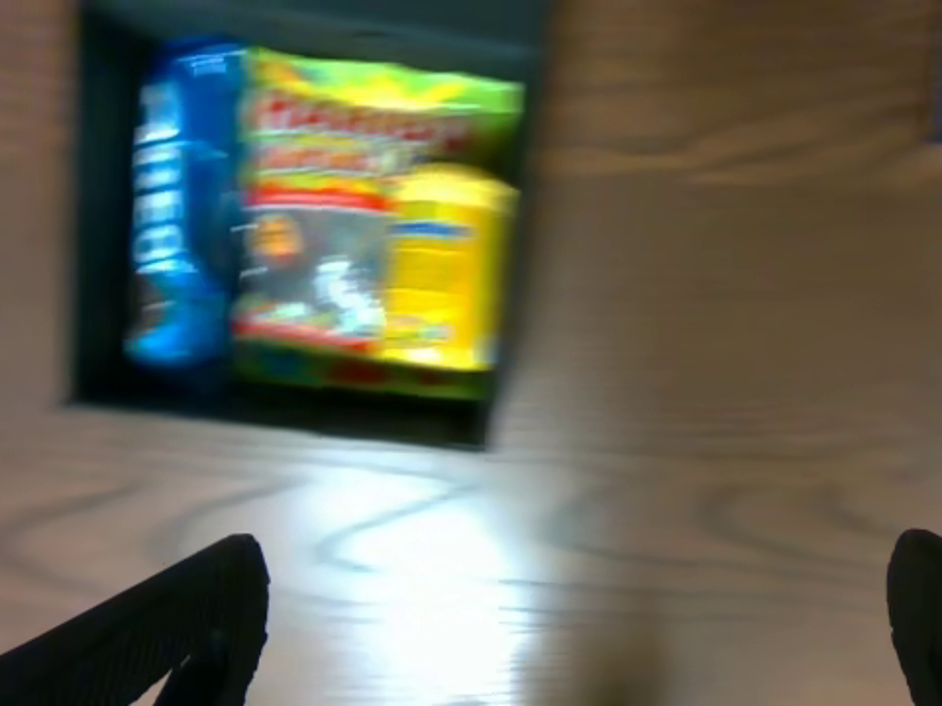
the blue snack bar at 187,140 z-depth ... 309 mm.
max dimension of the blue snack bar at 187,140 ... 158 mm.
